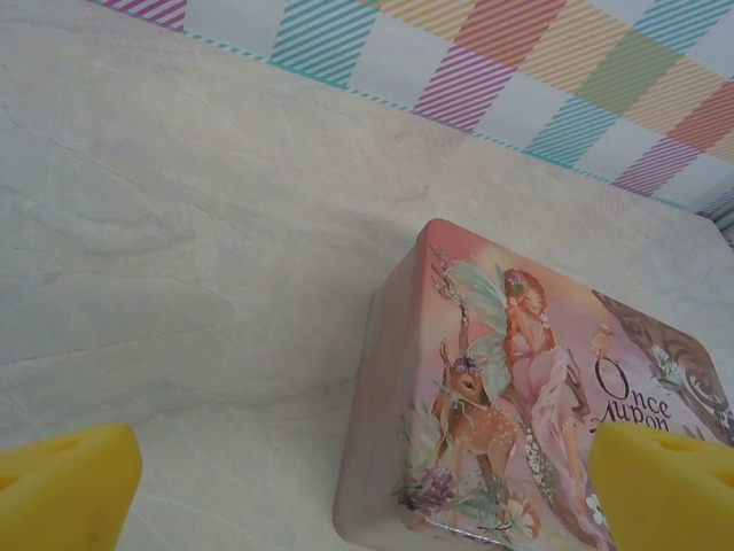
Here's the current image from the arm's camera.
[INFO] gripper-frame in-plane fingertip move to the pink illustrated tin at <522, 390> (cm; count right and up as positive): 8.4, -8.4
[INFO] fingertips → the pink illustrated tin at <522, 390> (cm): 16.6
